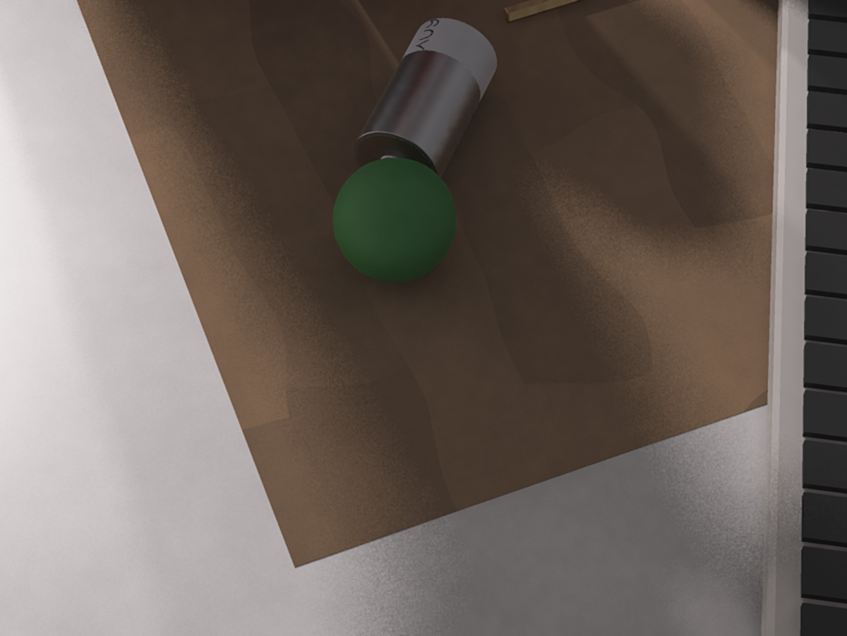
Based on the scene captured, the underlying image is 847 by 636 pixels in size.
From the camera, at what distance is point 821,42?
623 millimetres

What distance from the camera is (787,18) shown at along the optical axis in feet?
2.08

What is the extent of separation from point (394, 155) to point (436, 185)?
0.03 metres

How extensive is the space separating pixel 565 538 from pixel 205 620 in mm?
115

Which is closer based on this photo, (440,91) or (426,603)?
(426,603)

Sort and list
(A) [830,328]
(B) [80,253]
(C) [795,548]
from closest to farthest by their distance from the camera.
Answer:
(C) [795,548] → (A) [830,328] → (B) [80,253]

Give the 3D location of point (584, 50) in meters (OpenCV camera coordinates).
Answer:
(0.063, -0.105, 0.643)

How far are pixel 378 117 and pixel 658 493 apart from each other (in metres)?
0.17

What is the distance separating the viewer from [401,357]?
55.8 centimetres

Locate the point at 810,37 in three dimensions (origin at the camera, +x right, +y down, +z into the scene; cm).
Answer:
(14.7, -10.7, 62.4)

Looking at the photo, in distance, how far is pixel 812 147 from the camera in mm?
592

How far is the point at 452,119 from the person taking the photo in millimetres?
587

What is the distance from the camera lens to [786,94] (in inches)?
24.06

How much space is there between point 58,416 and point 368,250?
0.12 meters

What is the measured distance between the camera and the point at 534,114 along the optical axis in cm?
62.3

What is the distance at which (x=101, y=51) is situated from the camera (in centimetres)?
64.0
